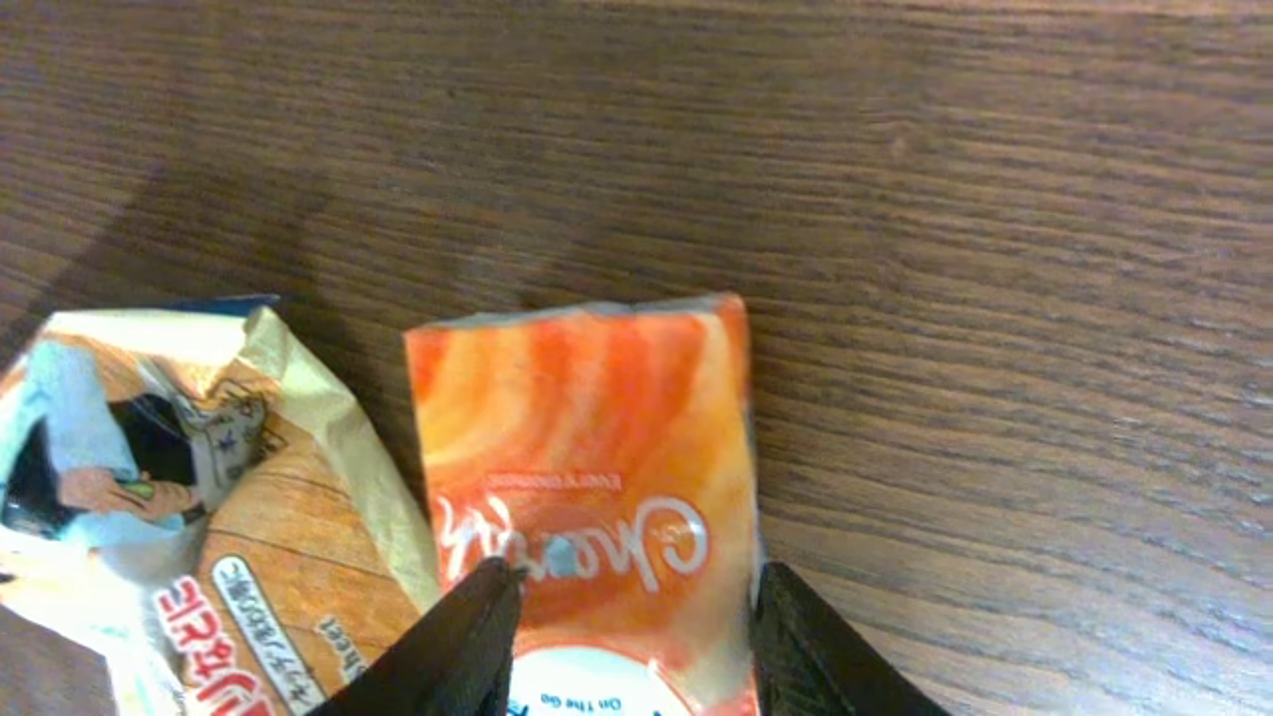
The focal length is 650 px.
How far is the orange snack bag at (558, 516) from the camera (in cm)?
9.7
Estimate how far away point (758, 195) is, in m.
0.11
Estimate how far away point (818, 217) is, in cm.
10.8
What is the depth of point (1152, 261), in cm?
9.3
